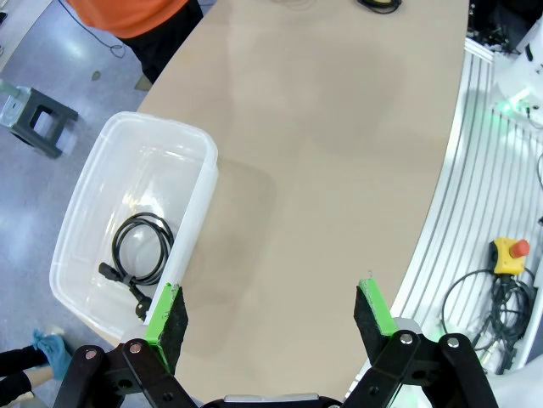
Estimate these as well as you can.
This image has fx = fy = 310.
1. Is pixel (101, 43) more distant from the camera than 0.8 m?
yep
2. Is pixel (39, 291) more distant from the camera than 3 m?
nope
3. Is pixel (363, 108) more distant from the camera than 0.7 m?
nope
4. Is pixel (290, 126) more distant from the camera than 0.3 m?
yep
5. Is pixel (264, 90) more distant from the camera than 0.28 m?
yep
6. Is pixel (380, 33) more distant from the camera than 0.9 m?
nope
